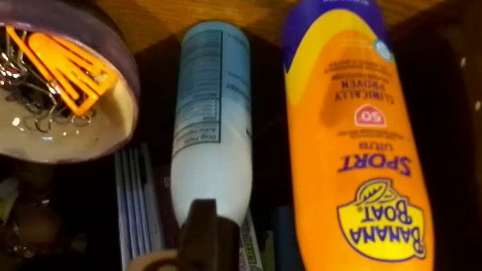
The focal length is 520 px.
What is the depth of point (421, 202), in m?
0.207
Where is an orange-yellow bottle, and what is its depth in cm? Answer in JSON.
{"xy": [362, 210], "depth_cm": 20.0}
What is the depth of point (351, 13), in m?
0.265
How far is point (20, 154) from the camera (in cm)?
31.2
